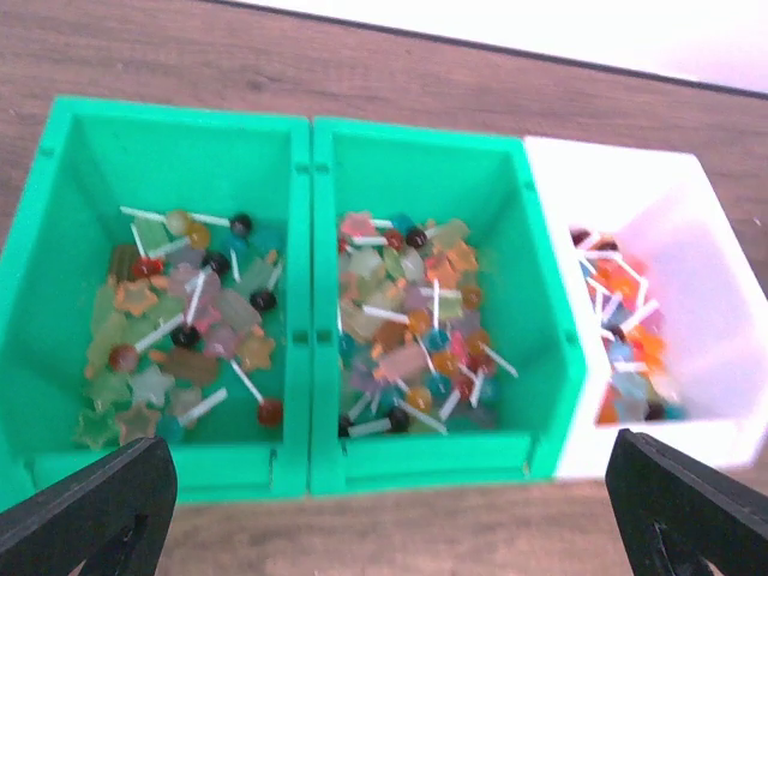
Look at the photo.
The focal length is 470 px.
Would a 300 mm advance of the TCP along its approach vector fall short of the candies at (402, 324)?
nope
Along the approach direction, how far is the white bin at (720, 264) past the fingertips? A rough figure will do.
179 mm
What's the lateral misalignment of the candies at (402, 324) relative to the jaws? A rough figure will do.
right: 7 mm
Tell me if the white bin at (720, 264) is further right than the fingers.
yep
